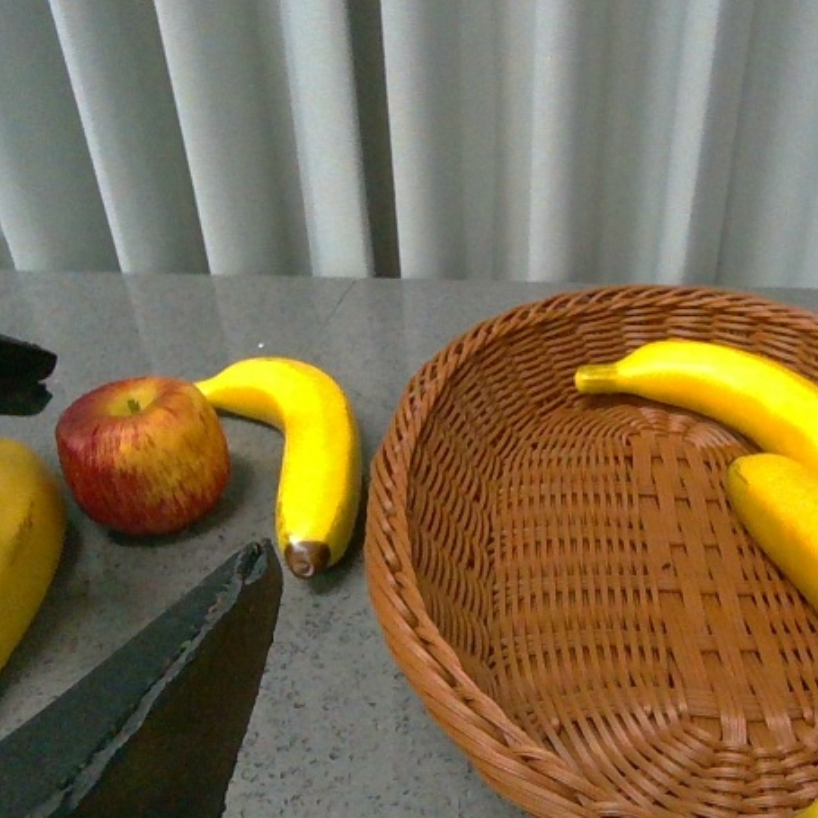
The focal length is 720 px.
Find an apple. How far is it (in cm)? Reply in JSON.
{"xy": [142, 450], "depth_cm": 31.2}
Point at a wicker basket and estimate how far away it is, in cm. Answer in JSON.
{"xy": [583, 612], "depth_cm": 28.4}
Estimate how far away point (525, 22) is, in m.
0.544
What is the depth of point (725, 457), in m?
0.374
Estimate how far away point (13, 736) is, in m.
0.063
